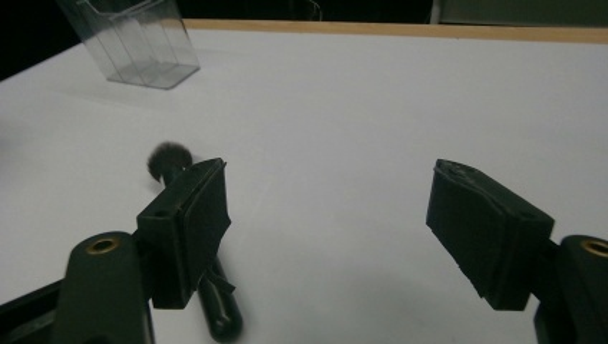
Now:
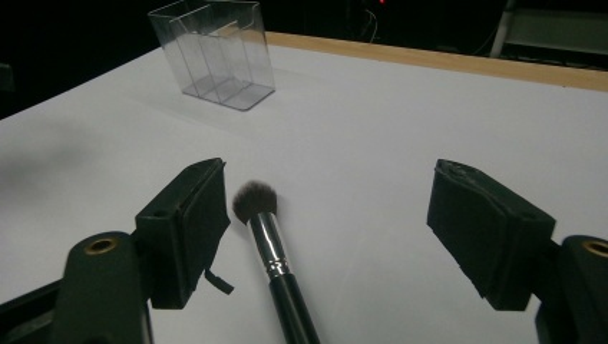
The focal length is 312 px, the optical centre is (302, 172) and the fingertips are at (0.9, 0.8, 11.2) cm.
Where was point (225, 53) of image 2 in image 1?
[147, 42]
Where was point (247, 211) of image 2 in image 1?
[159, 169]
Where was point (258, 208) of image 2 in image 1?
[170, 165]
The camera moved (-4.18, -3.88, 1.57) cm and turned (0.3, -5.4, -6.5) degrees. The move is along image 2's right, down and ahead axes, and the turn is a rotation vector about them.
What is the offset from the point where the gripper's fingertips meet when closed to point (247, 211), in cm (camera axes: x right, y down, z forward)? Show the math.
In image 1: (159, 169)
Lens distortion: small
Without the rotation = (159, 169) rotated by (-0.3, 5.4, 6.5) degrees = (194, 157)
Shift in y = 157 - 211 = -54 px
Pixels from centre = 157 - 172 = -15 px
Depth = (focal length · move down - pixels from centre · move ahead) / shift = (312 · (-3.88) - (-15) · 1.57) / (-54) = (-1210.56 - (-23.55)) / (-54) = -1187.01 / (-54) = 22.0 cm
Right of the camera = (x - centre x) · depth / focal length = (247 - 302) · 22.0 / 312 = -3.9 cm
Down from the camera = (y - centre y) · depth / focal length = (211 - 172) · 22.0 / 312 = 2.8 cm
Offset = (right, down, depth) - fingertips = (-3.9, 2.8, 22.0) - (0.9, 0.8, 11.2) = (-4.8, 2.0, 10.8) cm
Is that point where the fingertips would close? no
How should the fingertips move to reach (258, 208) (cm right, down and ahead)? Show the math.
In image 1: (170, 165)
Lens distortion: small
Without the rotation = (170, 165) rotated by (-0.3, 5.4, 6.5) degrees = (205, 154)
Shift in y = 154 - 208 = -54 px
Pixels from centre = 154 - 172 = -18 px
Depth = (focal length · move down - pixels from centre · move ahead) / shift = (312 · (-3.88) - (-18) · 1.57) / (-54) = (-1210.56 - (-28.26)) / (-54) = -1182.3 / (-54) = 21.9 cm
Right of the camera = (x - centre x) · depth / focal length = (258 - 302) · 21.9 / 312 = -3.1 cm
Down from the camera = (y - centre y) · depth / focal length = (208 - 172) · 21.9 / 312 = 2.5 cm
Offset = (right, down, depth) - fingertips = (-3.1, 2.5, 21.9) - (0.9, 0.8, 11.2) = (-4.0, 1.7, 10.7) cm
Is that point where the fingertips would close? no
